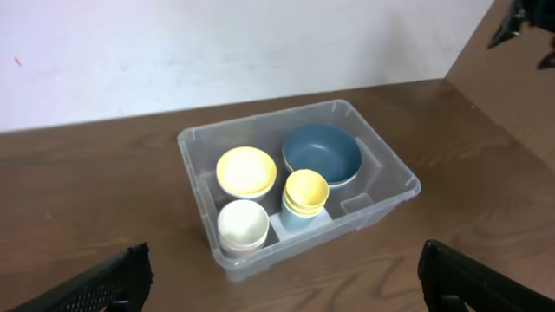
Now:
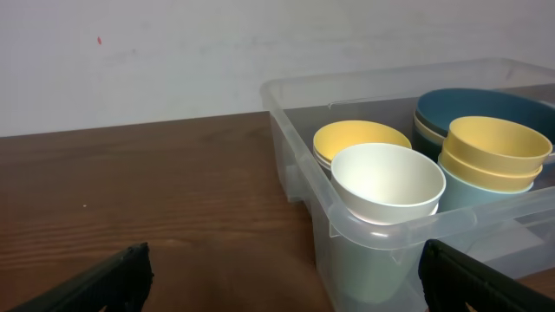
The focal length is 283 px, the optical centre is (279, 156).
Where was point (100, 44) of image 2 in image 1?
[19, 65]
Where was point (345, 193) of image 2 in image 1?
[223, 239]
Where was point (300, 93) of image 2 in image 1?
[208, 131]
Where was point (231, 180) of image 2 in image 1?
[161, 187]
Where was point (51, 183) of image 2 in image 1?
[9, 197]
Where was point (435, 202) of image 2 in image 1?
[262, 240]
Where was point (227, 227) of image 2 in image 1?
[162, 227]
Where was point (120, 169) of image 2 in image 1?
[69, 179]
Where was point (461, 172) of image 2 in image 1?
[288, 207]
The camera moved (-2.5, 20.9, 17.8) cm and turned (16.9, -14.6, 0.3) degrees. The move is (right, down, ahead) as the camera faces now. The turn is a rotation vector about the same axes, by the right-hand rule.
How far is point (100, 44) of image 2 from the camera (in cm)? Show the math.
In image 1: (19, 65)
Lens distortion: small
With the camera's turn undone = (19, 65) rotated by (-16.9, 14.6, -0.3) degrees = (136, 160)
Shift in y = 160 - 44 = 116 px
Pixels from centre = 160 - 156 = 4 px
Depth = (focal length * move down - pixels from centre * move ahead) / shift = (283 * 20.9 - 4 * 17.8) / 116 = (5914.7 - 71.2) / 116 = 5843.5 / 116 = 50.4 cm
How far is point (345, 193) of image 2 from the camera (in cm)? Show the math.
In image 1: (223, 239)
Lens distortion: small
With the camera's turn undone = (223, 239) rotated by (-16.9, 14.6, -0.3) degrees = (294, 339)
Shift in y = 339 - 193 = 146 px
Pixels from centre = 339 - 156 = 183 px
Depth = (focal length * move down - pixels from centre * move ahead) / shift = (283 * 20.9 - 183 * 17.8) / 146 = (5914.7 - 3257.4) / 146 = 2657.3 / 146 = 18.2 cm
